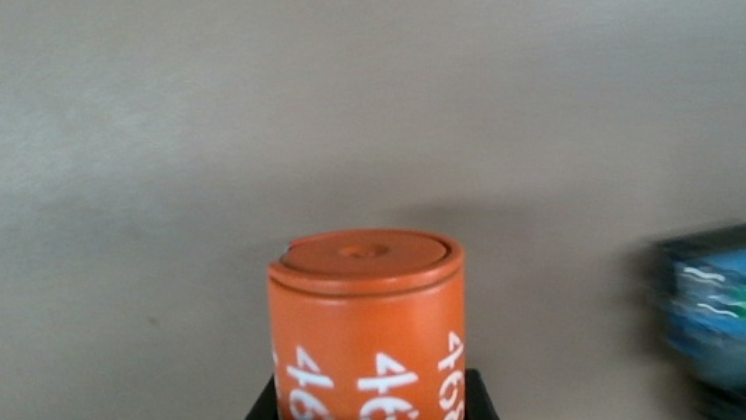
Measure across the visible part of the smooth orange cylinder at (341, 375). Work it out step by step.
Actual span ~ 4.1 cm
Opposite edges: (276, 375), (463, 375)
Apparent span = 463 - 276 = 187 px
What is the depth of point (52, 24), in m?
0.170
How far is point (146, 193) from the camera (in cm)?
17.9
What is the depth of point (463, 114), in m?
0.173
